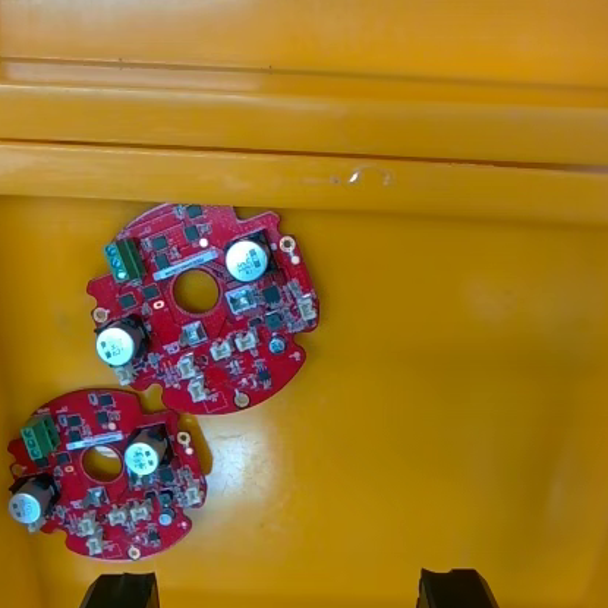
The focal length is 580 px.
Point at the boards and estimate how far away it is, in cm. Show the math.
Pixel: (201, 305)
Opposite edges: (98, 304), (317, 315)
Apparent size = √((317 - 98)² + (315 - 304)²) = 219 px
Actual size ≈ 9.2 cm
Depth = focal length × actual size / apparent size = 580 × 9.2 / 219 = 24.4 cm
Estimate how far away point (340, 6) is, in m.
0.202
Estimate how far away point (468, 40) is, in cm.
20.5
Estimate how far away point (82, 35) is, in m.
0.207
